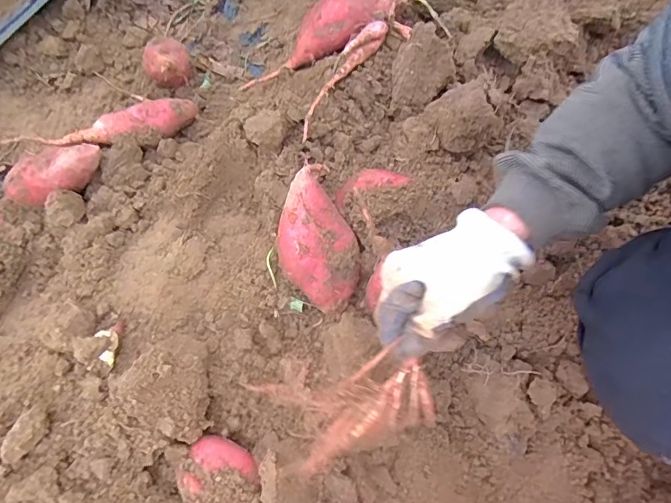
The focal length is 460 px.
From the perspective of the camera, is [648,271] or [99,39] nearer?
[648,271]

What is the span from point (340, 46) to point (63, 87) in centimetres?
46.5

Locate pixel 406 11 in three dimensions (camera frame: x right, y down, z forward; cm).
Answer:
(10.3, -34.6, 66.3)

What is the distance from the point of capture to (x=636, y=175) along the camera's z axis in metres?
0.327

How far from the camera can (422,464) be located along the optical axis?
46.7 cm

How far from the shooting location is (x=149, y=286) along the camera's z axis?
22.21 inches

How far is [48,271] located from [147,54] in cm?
36.6

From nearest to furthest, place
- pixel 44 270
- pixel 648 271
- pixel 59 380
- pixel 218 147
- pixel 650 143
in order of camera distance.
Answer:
1. pixel 648 271
2. pixel 650 143
3. pixel 59 380
4. pixel 218 147
5. pixel 44 270

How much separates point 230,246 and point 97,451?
0.268 meters

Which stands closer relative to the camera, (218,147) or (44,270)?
(218,147)

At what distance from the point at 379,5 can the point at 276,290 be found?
40.6 cm

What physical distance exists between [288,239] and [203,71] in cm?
44.7

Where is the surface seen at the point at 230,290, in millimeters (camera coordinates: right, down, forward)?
(-125, 46, 548)

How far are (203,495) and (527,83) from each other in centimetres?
57.8

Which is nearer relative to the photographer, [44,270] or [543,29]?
[543,29]

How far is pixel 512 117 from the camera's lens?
0.557 m

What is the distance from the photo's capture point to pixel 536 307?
542 millimetres

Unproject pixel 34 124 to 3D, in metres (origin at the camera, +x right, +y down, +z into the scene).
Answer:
(-0.497, -0.210, 0.757)

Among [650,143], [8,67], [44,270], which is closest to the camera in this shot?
[650,143]

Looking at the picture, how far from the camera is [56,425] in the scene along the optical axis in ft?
1.547

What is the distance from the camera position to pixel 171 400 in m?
0.465

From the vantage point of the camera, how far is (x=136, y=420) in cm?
45.9

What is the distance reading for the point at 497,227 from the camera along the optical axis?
12.34 inches
